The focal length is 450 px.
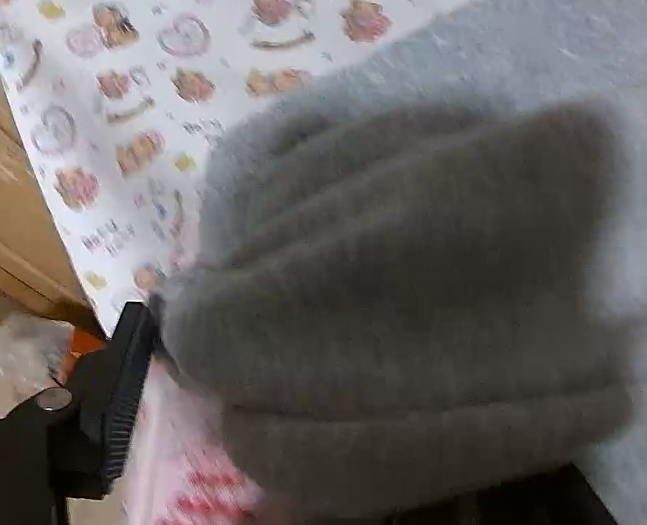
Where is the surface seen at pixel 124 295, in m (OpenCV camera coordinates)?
(-0.147, 0.028, 0.313)

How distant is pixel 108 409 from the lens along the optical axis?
0.07m

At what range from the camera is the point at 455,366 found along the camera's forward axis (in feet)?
0.27

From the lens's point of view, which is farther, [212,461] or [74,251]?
[74,251]

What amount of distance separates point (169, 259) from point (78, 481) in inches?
10.97

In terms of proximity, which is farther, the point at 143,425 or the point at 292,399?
the point at 143,425

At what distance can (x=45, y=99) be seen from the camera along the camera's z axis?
23.3cm

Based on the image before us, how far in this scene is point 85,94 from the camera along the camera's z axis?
0.26 metres

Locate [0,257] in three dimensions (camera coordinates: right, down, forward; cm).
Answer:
(-71.3, 0.9, 81.4)

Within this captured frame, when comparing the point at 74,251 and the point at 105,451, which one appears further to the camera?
the point at 74,251

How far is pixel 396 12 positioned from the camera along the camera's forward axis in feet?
0.78

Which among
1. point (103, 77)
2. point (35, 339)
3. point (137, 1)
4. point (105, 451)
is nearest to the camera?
point (105, 451)

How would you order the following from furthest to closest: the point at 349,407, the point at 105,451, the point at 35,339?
the point at 35,339 → the point at 349,407 → the point at 105,451

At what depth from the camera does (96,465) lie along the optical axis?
6.4cm

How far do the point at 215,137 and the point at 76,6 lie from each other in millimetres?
141

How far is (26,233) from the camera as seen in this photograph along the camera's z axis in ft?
2.43

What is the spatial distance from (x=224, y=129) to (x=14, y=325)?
745mm

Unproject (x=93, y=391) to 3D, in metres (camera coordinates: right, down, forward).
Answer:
(-0.043, 0.027, 0.077)

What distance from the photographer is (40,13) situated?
0.20 m

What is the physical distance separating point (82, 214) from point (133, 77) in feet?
0.34

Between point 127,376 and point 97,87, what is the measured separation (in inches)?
9.99

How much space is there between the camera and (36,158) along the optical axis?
0.807 ft

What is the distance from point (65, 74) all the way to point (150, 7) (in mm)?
78
